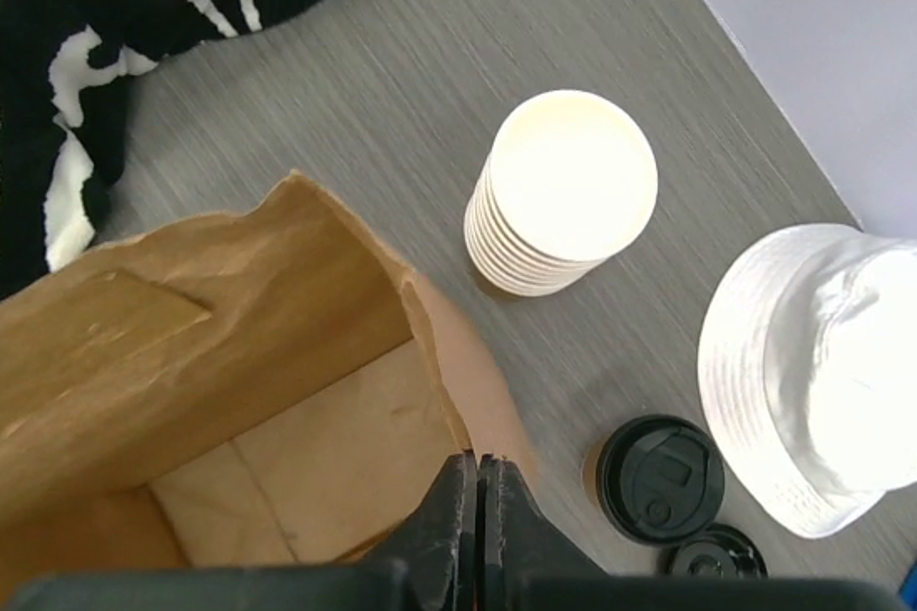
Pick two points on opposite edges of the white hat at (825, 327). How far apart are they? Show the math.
Real span ≈ 23.2 cm
Opposite edges: (771, 234), (916, 481)
Span in pixels = √((916 − 771)² + (481 − 234)²) = 286 px
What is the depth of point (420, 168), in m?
0.521
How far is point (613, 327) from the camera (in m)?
0.538
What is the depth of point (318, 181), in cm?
50.7
